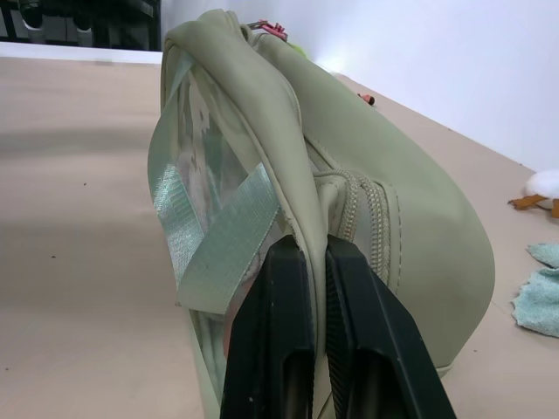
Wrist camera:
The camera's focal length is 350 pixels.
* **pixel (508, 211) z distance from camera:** 44.1 centimeters
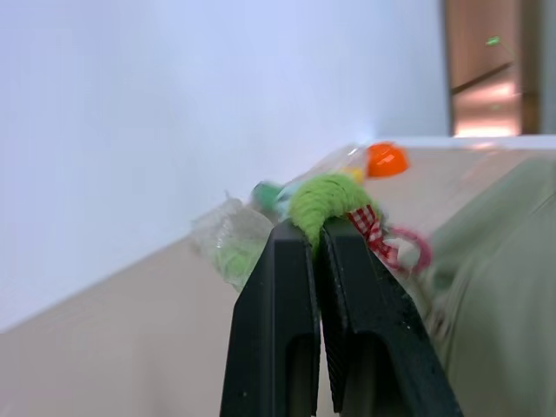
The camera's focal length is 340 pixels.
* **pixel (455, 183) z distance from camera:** 60.6 centimeters
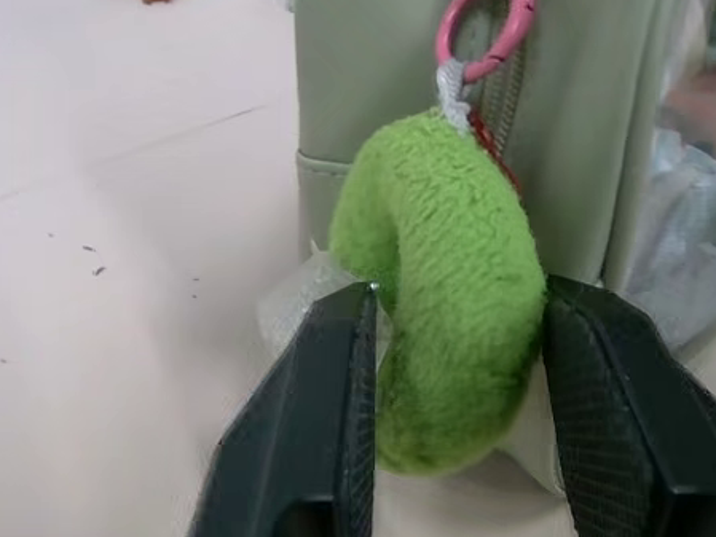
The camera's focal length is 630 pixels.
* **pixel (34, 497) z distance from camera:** 16.1 centimeters
